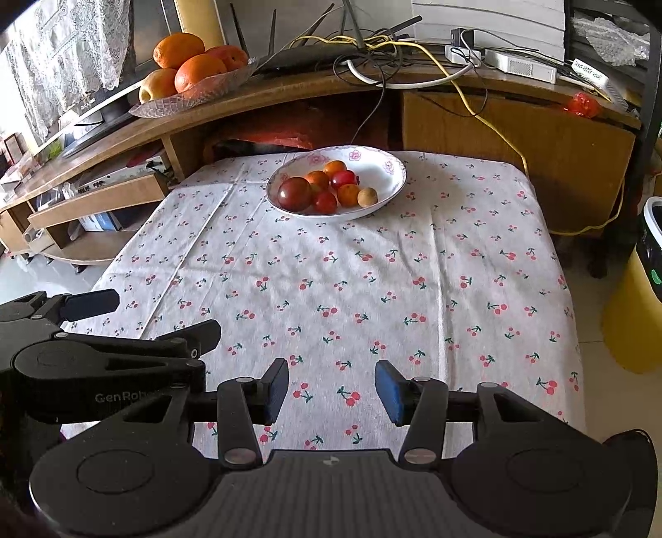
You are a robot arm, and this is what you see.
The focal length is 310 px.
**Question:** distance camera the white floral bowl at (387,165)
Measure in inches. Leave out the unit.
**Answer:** 15.6

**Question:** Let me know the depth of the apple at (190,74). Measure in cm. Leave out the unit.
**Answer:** 33.3

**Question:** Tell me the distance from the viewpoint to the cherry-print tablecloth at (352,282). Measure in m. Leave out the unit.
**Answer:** 0.300

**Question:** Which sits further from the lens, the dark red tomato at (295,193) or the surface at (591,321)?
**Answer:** surface at (591,321)

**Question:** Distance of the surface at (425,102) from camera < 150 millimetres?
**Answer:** no

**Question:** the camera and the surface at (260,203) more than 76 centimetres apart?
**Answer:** no

